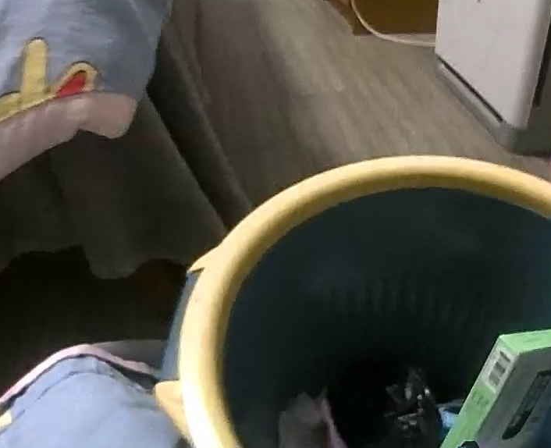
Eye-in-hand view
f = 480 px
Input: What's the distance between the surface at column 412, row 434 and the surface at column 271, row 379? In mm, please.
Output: I get 117 mm.
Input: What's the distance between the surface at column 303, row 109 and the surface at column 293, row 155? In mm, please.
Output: I get 169 mm.
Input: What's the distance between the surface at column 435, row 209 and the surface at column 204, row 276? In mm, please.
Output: I get 152 mm.
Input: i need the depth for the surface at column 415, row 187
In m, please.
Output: Roughly 0.288 m from the viewpoint.
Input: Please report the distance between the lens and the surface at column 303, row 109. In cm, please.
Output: It's 92.5 cm away.
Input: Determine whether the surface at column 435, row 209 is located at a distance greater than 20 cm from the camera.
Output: yep
